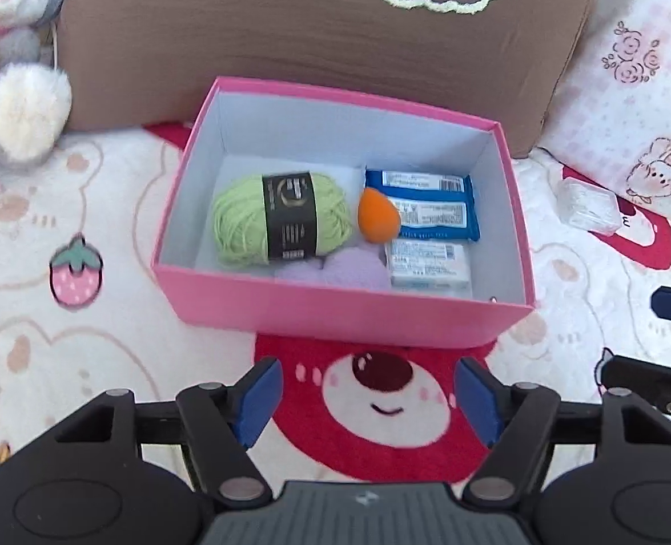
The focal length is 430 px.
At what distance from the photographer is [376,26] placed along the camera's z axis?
0.381m

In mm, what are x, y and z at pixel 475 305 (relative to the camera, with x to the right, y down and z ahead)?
(102, 24, 299)

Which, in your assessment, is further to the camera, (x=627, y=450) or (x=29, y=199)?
(x=29, y=199)

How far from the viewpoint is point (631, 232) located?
0.502 m

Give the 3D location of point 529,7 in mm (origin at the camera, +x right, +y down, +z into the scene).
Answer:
(197, -278, 348)

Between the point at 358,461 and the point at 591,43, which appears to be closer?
the point at 358,461

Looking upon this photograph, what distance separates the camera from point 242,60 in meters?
0.401

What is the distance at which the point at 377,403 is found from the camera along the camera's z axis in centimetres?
35.7

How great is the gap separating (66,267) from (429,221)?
1.241ft

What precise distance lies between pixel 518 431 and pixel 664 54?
535mm

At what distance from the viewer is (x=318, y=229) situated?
1.188 feet

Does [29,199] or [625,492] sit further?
[29,199]

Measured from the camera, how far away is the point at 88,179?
0.419 meters

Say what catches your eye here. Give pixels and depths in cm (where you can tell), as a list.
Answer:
- grey rabbit plush [1, 28]
- white packet [429, 265]: 40.6 cm
- clear plastic case [589, 205]
- orange sponge [378, 215]: 39.2 cm
- brown pillow [304, 11]: 37.4 cm
- green yarn ball [281, 219]: 35.1 cm

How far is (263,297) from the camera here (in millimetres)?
303

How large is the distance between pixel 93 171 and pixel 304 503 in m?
0.481

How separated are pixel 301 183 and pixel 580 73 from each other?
1.249ft

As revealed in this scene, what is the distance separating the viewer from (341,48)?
15.62 inches
